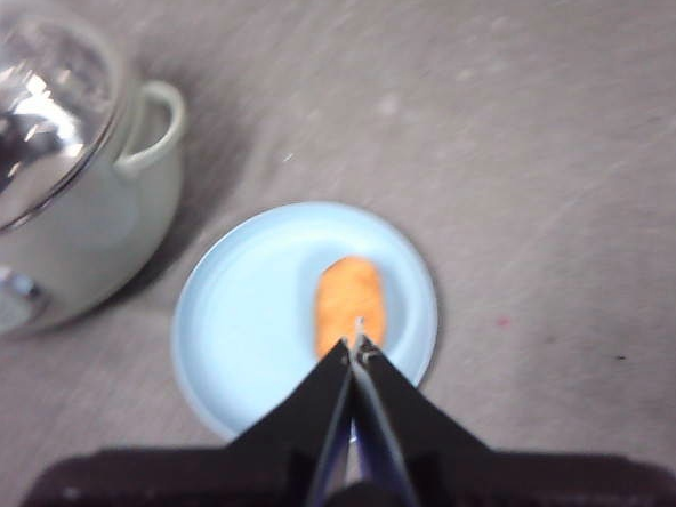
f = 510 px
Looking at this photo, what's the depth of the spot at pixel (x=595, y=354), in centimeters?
39.0 centimeters

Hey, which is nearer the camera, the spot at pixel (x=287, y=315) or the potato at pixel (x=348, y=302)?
the potato at pixel (x=348, y=302)

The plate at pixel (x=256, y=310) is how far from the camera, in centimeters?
42.3 centimeters

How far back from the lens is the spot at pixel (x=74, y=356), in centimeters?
41.9 centimeters

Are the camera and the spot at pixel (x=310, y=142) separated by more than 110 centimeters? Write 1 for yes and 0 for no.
0

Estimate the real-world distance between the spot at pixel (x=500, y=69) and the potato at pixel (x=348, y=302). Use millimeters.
327 millimeters

